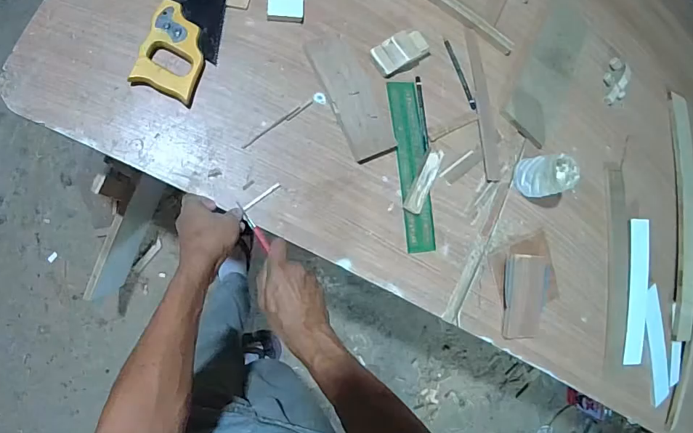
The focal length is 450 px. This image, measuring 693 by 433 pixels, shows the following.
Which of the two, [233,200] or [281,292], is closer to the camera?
[281,292]

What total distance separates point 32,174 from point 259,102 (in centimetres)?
105.8

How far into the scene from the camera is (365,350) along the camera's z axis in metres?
1.395

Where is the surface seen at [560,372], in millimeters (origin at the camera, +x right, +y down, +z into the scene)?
(396, 263, 709)

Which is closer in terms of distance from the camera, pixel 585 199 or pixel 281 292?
pixel 281 292

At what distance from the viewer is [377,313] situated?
1422 millimetres

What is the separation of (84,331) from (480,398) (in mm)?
1399

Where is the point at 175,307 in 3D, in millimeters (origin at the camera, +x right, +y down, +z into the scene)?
(-168, 89, 412)

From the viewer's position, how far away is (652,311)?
77.4 centimetres

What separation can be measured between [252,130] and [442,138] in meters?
0.283

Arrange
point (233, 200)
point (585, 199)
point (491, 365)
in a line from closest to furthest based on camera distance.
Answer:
point (233, 200), point (585, 199), point (491, 365)

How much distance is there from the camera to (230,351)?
87.2 cm

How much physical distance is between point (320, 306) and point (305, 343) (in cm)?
5.5

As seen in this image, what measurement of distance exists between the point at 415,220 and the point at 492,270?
0.157 m

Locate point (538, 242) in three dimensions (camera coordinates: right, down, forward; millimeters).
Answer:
(325, 35, 705)

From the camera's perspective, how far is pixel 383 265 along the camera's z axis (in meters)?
0.632

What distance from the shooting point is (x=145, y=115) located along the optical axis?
56.4 centimetres

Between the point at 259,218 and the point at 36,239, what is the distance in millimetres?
1033

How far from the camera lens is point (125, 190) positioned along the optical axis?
35.39 inches

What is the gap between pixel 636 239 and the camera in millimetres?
757

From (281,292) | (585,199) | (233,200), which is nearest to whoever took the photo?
(281,292)

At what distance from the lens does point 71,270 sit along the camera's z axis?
3.892 feet
